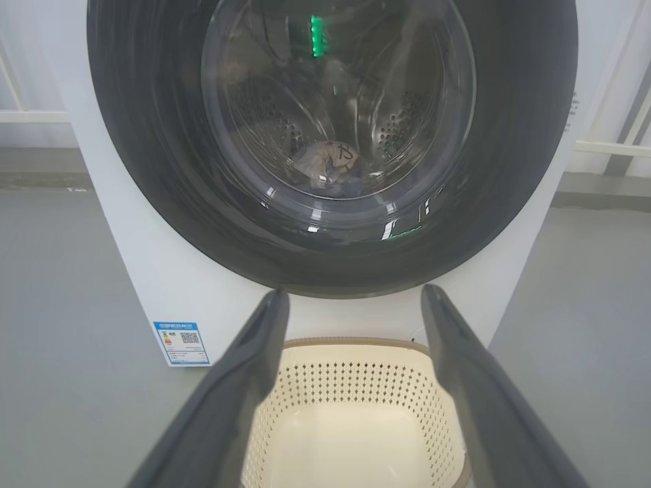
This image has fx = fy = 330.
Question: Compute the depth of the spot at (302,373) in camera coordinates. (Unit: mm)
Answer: 535 mm

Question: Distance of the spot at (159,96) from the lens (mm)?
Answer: 348 mm

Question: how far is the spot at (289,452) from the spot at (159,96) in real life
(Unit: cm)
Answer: 50.4 cm

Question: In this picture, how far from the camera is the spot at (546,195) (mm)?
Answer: 418 mm

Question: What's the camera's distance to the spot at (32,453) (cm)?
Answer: 51.2 cm

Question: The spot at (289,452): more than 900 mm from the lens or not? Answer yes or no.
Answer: No

